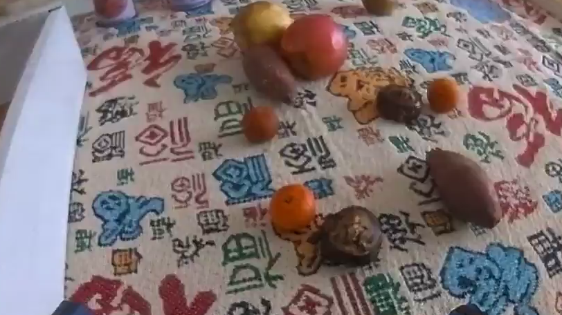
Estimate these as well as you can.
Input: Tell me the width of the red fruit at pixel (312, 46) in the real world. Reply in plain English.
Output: The red fruit at pixel (312, 46): about 6.4cm.
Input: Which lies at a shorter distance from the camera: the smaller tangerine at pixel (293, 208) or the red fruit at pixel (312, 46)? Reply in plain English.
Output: The closer one is the smaller tangerine.
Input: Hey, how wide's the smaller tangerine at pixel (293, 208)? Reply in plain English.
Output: roughly 3.2cm
